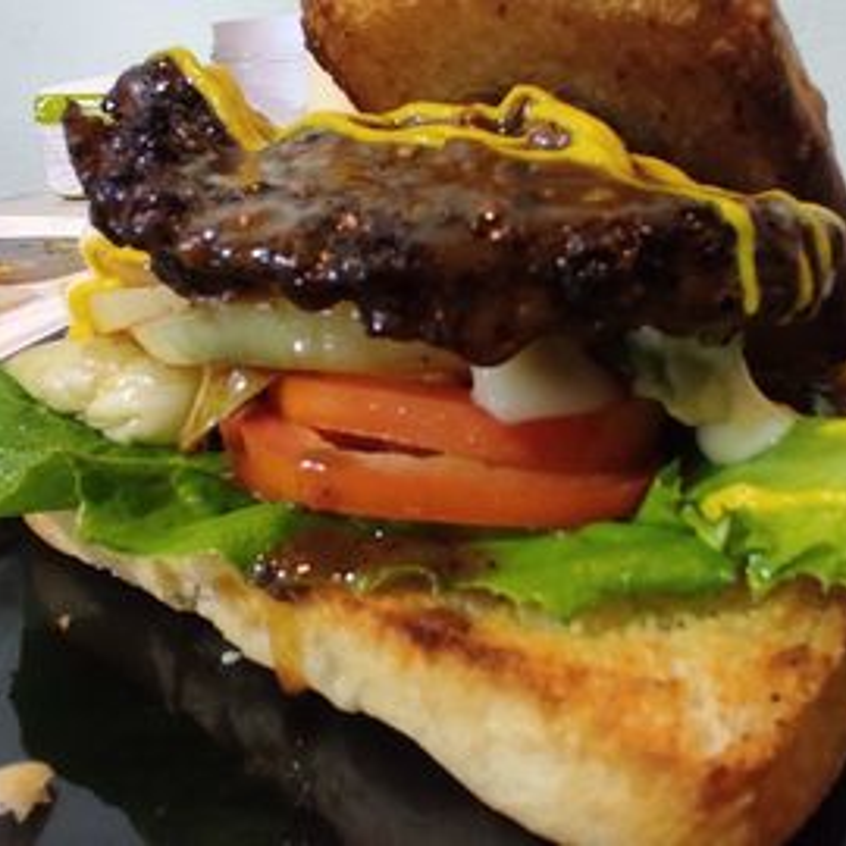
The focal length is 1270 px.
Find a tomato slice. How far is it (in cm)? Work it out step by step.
Pixel: (418, 480)
Edges: (230, 455), (631, 509)
Size in pixels = sqrt((631 - 230)^2 + (509 - 455)^2) = 405 px
Real size: about 6.4 cm
Distance from the camera = focal length * real size / size in pixels = 1270 * 6.4 / 405 = 20.1 cm
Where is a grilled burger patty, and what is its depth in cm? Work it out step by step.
Pixel: (437, 227)
Edges: (79, 170), (825, 289)
Size in pixels = sqrt((825 - 79)^2 + (289 - 170)^2) = 755 px
Real size: about 10.6 cm
Distance from the camera = focal length * real size / size in pixels = 1270 * 10.6 / 755 = 17.8 cm
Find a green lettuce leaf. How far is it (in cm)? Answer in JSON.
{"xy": [662, 549], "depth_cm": 19.1}
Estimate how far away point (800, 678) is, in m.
0.17
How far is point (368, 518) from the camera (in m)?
0.21
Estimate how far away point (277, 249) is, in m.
0.18
